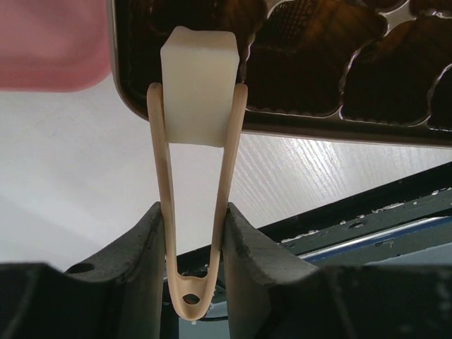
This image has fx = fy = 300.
### To drop the pink tray at 22,45 out of the shot soonest, which way should the camera pan, left or right?
1) right
2) left
1

### If I push the pink tray at 22,45 from its right side, will it move away from the centre or toward the centre of the photo?
1) away from the centre
2) toward the centre
1

